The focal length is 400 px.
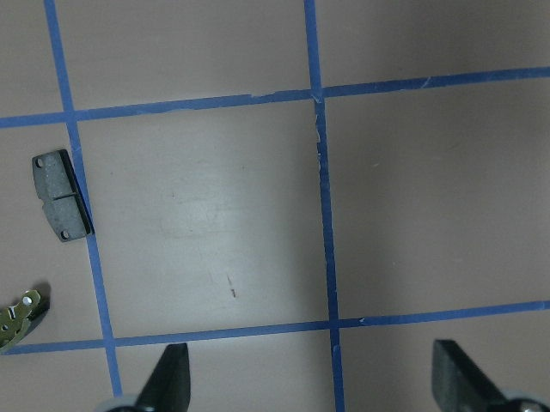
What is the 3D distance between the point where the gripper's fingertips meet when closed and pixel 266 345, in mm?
286

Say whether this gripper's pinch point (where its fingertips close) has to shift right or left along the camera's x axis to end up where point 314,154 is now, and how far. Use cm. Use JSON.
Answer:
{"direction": "right", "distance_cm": 2.4}

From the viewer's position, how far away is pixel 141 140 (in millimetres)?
392

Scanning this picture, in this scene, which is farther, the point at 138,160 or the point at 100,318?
the point at 100,318

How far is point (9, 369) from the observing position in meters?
0.435

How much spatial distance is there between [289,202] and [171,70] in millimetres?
171

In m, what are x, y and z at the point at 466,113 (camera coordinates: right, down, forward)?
(0.183, -0.091, 0.386)

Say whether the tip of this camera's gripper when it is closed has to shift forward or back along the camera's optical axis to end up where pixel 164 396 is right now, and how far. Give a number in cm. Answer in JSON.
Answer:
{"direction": "back", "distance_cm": 4.5}

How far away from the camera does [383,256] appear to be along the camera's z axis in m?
0.413

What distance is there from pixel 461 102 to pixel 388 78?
0.246 ft

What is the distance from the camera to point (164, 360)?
0.132 meters

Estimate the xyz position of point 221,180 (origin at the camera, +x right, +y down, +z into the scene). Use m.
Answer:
(-0.056, -0.027, 0.399)

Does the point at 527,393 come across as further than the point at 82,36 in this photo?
Yes

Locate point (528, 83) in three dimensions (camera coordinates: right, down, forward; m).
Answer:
(0.242, -0.119, 0.381)

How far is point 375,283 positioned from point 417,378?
12.2 centimetres

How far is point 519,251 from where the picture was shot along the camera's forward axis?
16.17 inches

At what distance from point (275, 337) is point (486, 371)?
23.5cm

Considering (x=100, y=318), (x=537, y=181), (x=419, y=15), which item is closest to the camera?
(x=419, y=15)

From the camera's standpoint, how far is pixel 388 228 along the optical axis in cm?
40.7

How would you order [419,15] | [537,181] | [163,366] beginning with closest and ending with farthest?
[163,366], [419,15], [537,181]

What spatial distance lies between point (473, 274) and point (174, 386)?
0.375 m

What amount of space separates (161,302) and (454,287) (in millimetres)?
308

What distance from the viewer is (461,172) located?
1.301 feet

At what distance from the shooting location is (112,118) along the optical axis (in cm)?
38.8

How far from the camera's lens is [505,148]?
39.2cm

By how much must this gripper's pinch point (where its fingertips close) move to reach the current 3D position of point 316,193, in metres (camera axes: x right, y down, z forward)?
(0.027, -0.072, 0.241)

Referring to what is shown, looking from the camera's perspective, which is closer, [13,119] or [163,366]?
[163,366]
